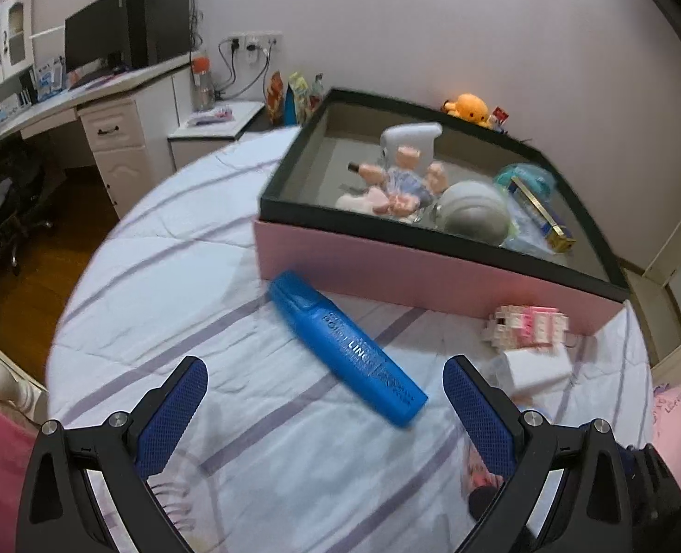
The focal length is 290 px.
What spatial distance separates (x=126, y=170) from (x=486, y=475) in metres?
1.222

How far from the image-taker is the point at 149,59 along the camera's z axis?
24.66 inches

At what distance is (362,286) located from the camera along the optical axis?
6.28 inches

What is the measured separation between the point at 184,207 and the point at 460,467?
0.250 meters

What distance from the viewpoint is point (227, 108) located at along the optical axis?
0.981 meters

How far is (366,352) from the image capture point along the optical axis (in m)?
0.134

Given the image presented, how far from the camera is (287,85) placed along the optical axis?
3.085 ft

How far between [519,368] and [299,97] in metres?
1.059

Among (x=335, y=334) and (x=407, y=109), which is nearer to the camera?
(x=335, y=334)

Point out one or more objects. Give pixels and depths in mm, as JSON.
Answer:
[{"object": "striped round table", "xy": [167, 267], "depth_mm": 158}, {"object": "pink box", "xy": [422, 274], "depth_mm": 147}]

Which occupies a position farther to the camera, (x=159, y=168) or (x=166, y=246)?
(x=159, y=168)

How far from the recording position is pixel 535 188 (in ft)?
0.720

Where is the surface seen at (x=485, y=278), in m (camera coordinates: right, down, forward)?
(0.079, 0.001, 0.141)

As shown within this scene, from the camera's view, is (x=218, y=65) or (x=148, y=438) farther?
(x=218, y=65)

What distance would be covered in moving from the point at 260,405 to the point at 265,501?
0.047 m

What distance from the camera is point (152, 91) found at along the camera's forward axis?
66.1cm

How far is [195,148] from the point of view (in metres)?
0.899

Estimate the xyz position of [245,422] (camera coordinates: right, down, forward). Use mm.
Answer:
(-42, 67, 113)
